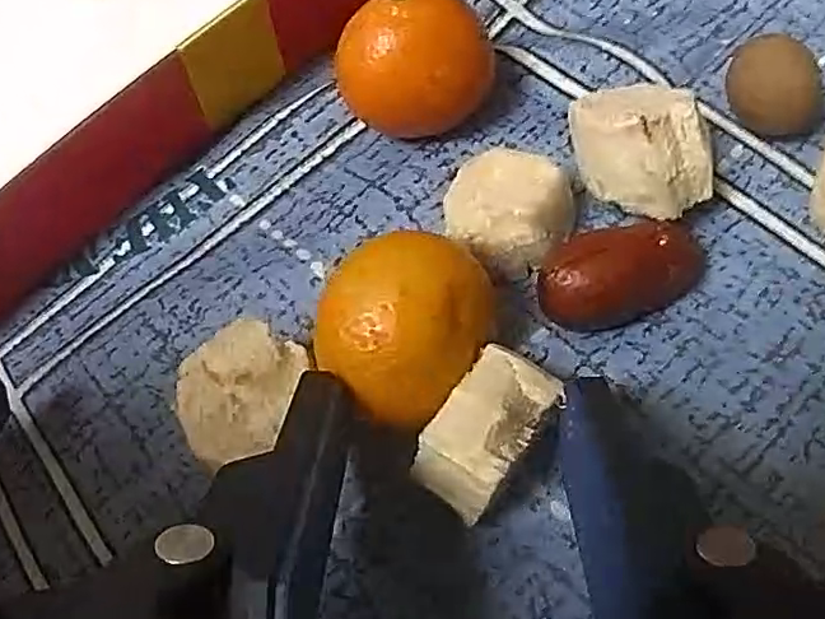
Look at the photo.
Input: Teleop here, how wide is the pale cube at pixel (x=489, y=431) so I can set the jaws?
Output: roughly 15 mm
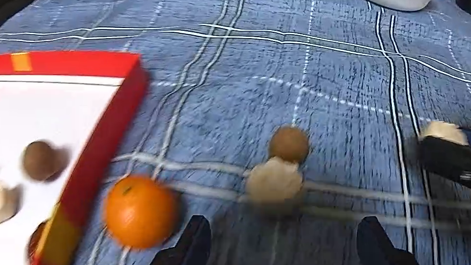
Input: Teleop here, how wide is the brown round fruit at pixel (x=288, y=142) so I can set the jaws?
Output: roughly 20 mm
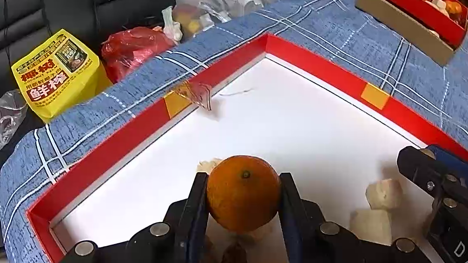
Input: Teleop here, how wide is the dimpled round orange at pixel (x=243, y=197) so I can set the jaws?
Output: roughly 30 mm
